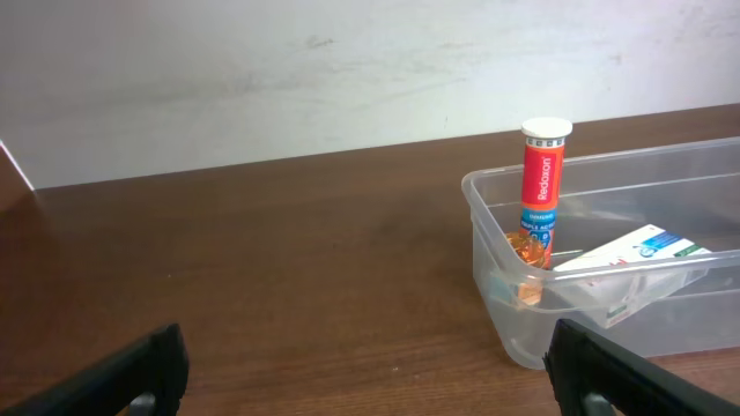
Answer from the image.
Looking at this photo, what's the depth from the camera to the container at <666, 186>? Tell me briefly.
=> Somewhere near 32.9 centimetres.
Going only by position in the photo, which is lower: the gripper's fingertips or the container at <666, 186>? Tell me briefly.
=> The gripper's fingertips are lower in the photo.
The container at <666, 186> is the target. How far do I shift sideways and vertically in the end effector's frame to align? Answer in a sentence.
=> You'd move 26.2 centimetres right and 5.5 centimetres down.
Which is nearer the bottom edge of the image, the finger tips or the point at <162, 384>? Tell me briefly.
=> The point at <162, 384> is nearer the bottom of the image than the finger tips.
